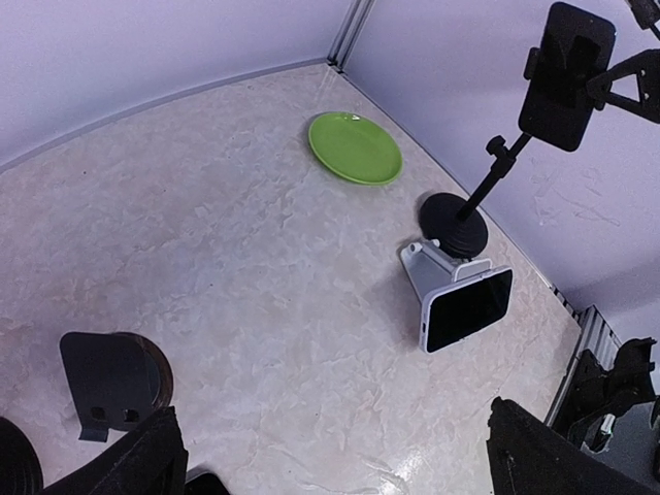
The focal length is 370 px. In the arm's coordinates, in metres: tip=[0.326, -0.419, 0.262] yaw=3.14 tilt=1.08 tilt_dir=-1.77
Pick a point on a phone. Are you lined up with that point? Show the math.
Phone: at (461, 308)
Spot straight below the gripper: (243, 450)
Offset right in the picture: about 0.220 m
Offset up in the picture: about 0.144 m
Picture right, in the arm's axes = (cos(yaw), sin(yaw)) = (cos(3.14), sin(3.14)) = (-1.000, 0.002)
Picture up, in the arm's axes = (-sin(yaw), cos(yaw)) = (-0.002, -1.000)
Move = offset right * picture right + offset up * picture up = 0.220 * (-1.000, 0.002) + 0.144 * (-0.002, -1.000) = (-0.220, -0.144) m
Goal = tip + move = (0.326, -0.419) + (-0.220, -0.144) = (0.106, -0.563) m
Length of the move = sqrt((-0.220)^2 + (-0.144)^2) = 0.263 m
Lined up (within 0.02 m)? 0.263 >= 0.02, so no
